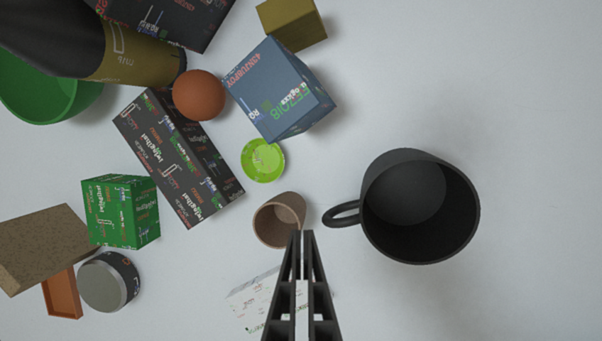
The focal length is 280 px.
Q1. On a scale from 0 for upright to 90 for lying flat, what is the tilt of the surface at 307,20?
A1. Around 0°.

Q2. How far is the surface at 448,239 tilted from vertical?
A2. Around 1°.

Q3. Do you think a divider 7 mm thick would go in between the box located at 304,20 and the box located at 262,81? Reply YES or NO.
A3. YES.

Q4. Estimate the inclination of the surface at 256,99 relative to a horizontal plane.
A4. Around 0°.

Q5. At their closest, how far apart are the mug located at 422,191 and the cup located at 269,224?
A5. Around 20 mm.

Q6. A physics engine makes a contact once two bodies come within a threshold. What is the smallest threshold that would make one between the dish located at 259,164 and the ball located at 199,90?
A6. Around 45 mm.

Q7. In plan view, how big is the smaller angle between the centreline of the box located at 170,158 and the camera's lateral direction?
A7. Around 56°.

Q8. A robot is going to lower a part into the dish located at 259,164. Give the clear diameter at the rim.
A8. Around 53 mm.

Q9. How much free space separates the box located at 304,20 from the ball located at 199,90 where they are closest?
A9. Around 80 mm.

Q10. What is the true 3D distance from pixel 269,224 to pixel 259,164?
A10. Around 73 mm.

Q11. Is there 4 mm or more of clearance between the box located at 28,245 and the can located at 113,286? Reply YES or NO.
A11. YES.

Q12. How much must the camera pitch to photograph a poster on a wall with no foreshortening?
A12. Around 73°.

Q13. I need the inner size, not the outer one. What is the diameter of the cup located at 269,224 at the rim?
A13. Around 48 mm.

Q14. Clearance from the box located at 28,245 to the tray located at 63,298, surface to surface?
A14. Around 43 mm.

